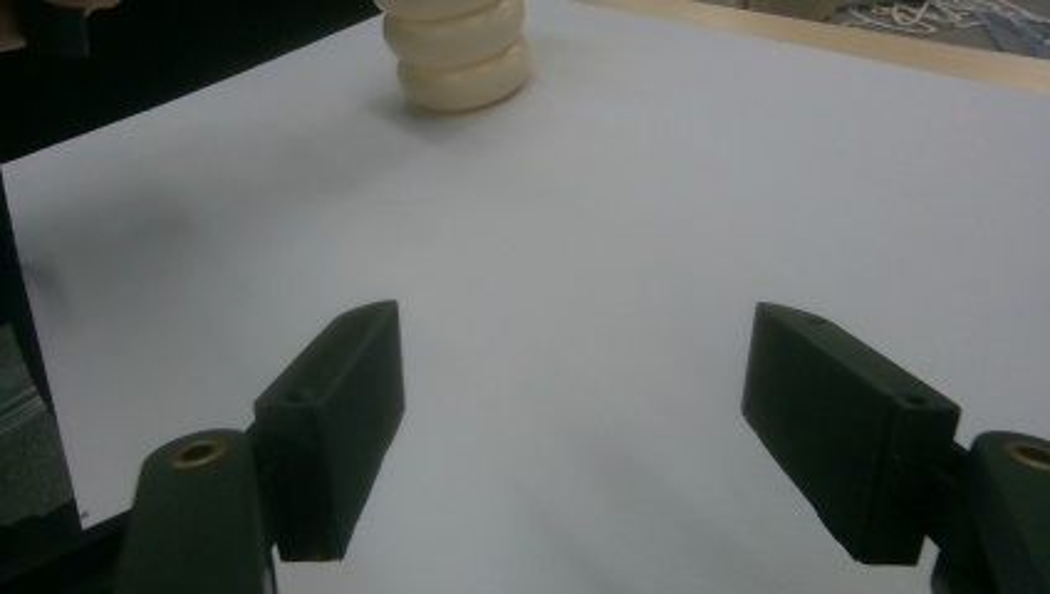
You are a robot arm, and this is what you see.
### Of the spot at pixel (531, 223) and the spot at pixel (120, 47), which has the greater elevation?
The spot at pixel (120, 47)

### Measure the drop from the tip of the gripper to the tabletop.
~10.2 centimetres

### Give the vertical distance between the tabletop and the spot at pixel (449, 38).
~5.4 centimetres

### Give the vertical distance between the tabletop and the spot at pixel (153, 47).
~3.4 centimetres

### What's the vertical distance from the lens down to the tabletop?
~18.8 centimetres

